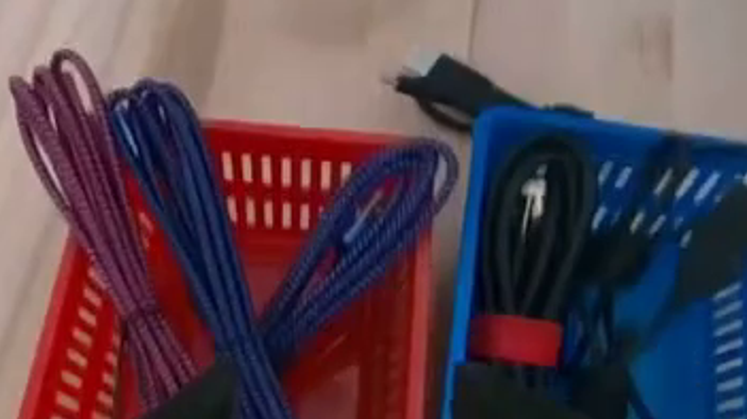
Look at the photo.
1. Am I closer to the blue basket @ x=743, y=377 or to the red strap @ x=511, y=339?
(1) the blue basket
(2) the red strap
(2) the red strap
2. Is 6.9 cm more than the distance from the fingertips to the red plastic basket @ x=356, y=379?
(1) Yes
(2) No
(2) No
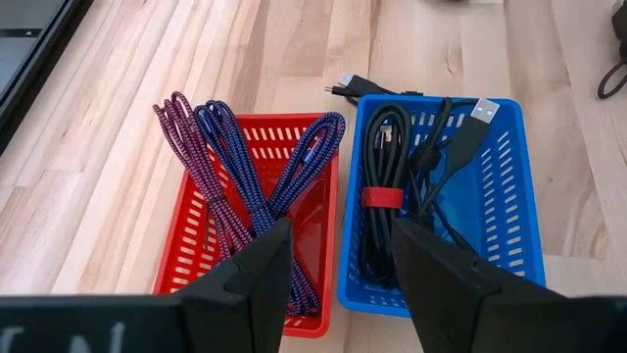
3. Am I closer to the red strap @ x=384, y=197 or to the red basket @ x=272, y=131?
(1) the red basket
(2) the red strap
(2) the red strap
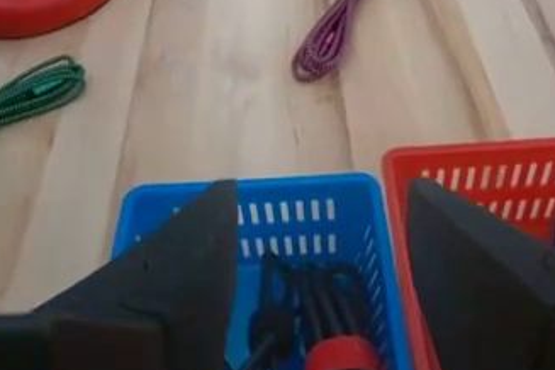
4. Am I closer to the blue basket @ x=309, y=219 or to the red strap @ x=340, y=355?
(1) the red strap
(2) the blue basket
(1) the red strap
